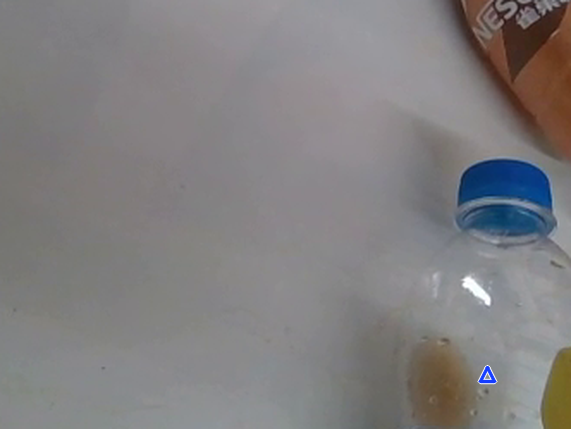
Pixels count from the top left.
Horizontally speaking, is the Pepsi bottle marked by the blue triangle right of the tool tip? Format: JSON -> {"value": true}
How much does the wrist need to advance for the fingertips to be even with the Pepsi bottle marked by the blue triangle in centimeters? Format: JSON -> {"value_cm": 7.6}
